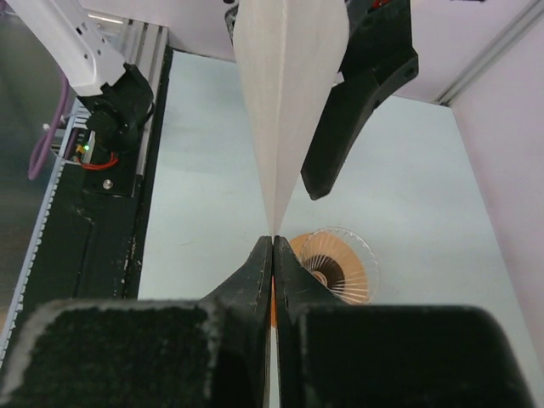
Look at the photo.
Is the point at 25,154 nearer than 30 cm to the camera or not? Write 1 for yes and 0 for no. 0
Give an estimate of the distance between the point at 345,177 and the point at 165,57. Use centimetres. About 44.4 cm, straight-line.
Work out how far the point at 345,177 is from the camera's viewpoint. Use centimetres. Around 66.5 cm.
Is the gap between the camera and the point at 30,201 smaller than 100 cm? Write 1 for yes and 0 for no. 1
